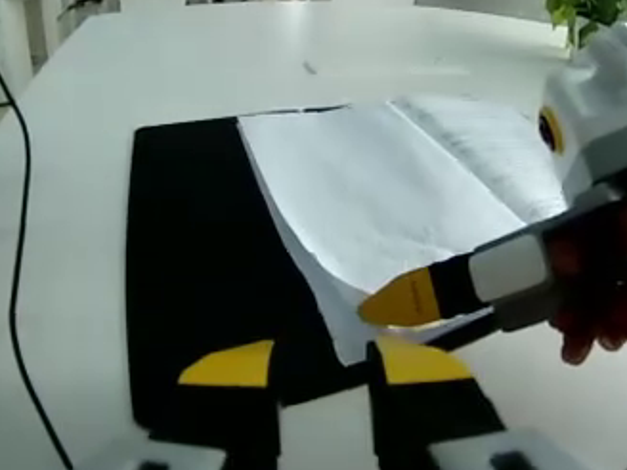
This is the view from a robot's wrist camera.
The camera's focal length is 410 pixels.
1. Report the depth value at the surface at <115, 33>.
Estimated at 27.3 in.
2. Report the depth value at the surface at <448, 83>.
Estimated at 22.3 in.
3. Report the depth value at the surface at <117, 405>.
Estimated at 7.2 in.
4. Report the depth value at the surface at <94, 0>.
Estimated at 154.7 in.
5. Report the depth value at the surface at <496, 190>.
Estimated at 13.1 in.
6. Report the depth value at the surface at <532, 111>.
Estimated at 20.1 in.
